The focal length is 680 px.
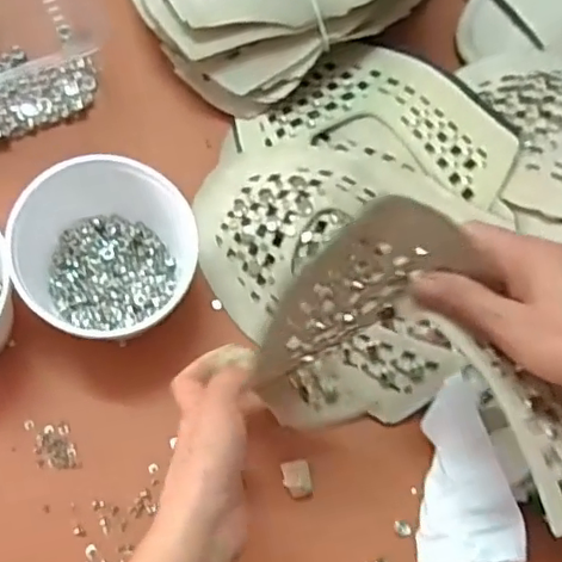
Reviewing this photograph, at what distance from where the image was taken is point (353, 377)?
0.52 metres

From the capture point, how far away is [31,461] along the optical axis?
482mm

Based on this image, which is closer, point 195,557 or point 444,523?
point 195,557

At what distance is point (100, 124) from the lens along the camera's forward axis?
600mm

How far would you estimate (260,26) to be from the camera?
568 millimetres

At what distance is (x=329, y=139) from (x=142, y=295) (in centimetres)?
21.7

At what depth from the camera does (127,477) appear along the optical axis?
1.593ft

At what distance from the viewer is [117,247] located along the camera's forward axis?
20.88 inches

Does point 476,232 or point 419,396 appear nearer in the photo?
point 476,232

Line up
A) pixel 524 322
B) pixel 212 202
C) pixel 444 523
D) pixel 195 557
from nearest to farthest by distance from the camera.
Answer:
pixel 195 557 < pixel 524 322 < pixel 444 523 < pixel 212 202

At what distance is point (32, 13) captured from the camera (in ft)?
2.06

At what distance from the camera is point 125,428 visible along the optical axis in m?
0.50

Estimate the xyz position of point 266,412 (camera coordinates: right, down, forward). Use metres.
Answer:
(-0.012, 0.102, 0.514)

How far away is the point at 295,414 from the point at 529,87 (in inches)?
12.12

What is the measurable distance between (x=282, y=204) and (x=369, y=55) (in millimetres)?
166

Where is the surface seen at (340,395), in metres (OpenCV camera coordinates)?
(0.044, 0.089, 0.514)

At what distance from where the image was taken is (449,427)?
1.585 ft

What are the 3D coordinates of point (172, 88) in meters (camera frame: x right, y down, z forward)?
(-0.096, -0.160, 0.613)

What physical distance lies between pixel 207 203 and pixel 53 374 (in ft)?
0.61

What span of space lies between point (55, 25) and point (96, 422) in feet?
1.17

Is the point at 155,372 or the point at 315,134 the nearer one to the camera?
the point at 155,372

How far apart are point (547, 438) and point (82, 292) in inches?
12.92

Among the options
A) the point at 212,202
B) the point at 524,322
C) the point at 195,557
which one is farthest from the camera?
the point at 212,202
